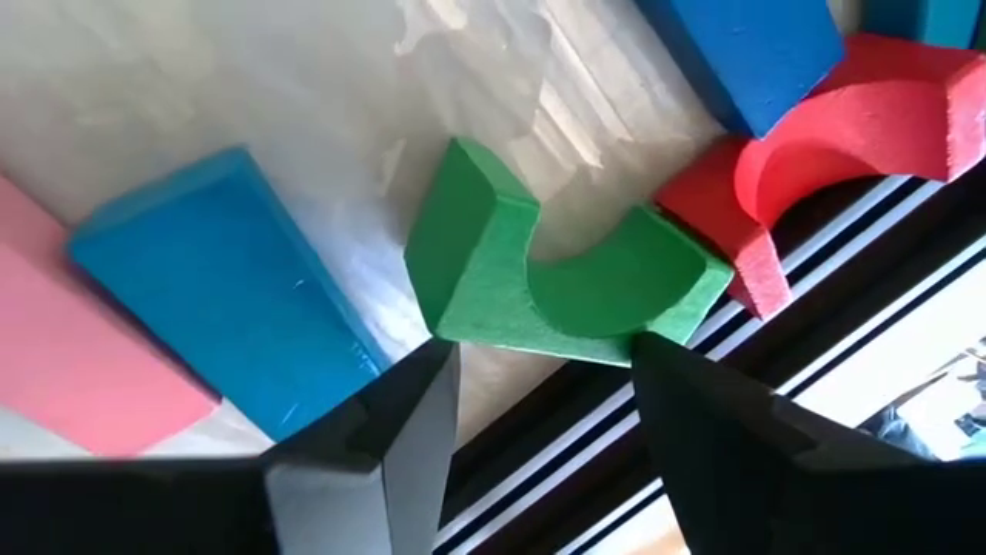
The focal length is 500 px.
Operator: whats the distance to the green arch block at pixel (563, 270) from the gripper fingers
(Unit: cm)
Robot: About 2.4 cm straight-line.
